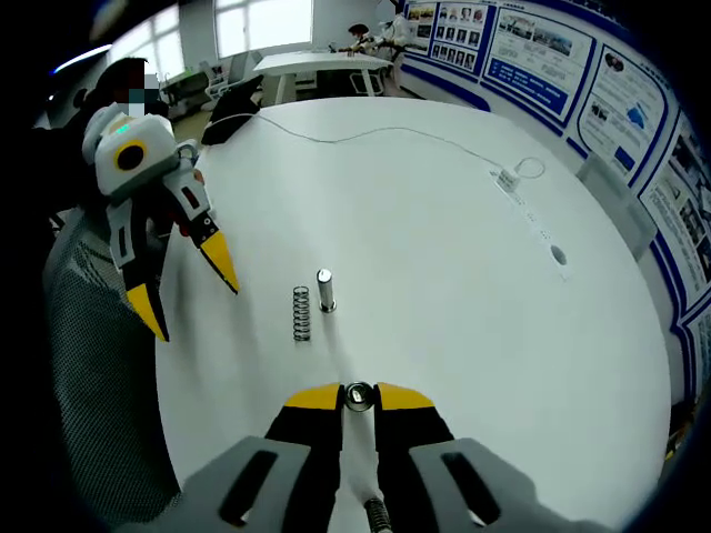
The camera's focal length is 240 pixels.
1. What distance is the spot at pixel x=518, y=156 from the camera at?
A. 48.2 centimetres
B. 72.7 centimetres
A. 48.2 centimetres
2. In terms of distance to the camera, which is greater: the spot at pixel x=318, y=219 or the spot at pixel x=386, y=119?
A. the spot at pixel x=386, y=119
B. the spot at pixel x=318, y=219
A. the spot at pixel x=386, y=119
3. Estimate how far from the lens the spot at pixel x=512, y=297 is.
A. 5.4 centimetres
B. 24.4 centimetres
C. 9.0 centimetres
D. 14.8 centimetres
B. 24.4 centimetres
